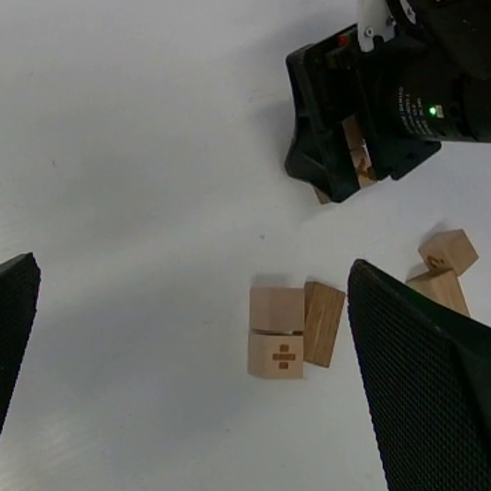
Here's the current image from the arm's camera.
the block at [324, 301] offset left or right of the jaws: 91 millimeters right.
the block at [324, 301] along-axis offset from the jaw tips: 123 millimeters.
